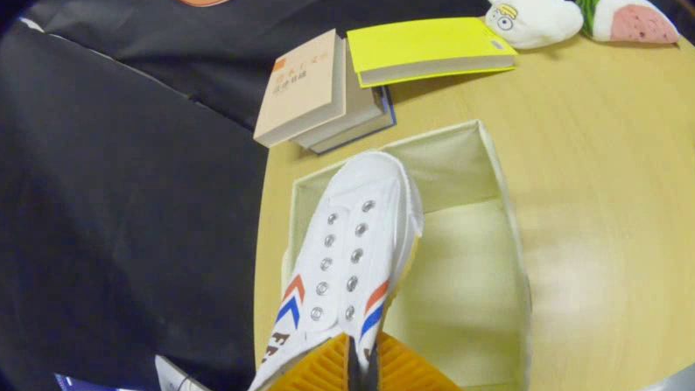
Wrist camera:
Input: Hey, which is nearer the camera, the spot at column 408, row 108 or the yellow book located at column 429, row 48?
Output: The yellow book located at column 429, row 48.
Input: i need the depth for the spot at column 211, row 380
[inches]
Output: 25.9in.
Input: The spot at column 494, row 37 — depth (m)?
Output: 0.362m.
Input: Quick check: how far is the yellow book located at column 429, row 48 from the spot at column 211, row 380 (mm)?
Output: 1165mm.
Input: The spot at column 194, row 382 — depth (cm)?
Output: 48.7cm.
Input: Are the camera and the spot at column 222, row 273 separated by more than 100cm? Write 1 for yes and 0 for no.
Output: 0
